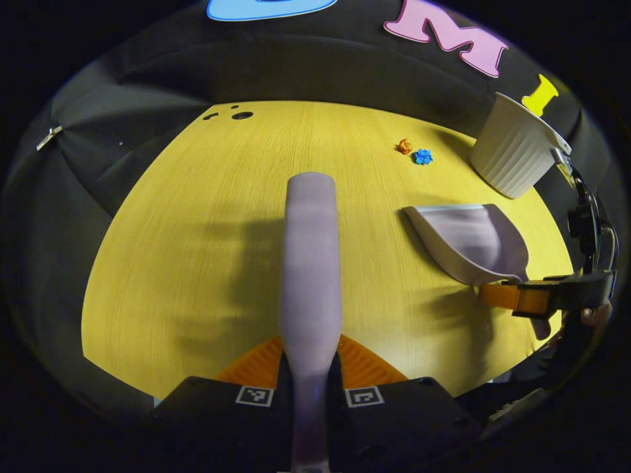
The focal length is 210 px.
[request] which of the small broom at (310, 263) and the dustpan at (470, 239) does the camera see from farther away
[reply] The dustpan.
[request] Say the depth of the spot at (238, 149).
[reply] 33.7 cm.
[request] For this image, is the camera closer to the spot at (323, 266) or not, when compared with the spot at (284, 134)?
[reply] Yes.
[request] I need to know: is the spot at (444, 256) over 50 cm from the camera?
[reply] No.
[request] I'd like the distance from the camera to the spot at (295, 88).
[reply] 47.2 cm.
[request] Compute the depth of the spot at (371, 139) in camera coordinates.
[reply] 39.6 cm.
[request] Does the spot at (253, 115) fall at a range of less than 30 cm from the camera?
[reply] No.
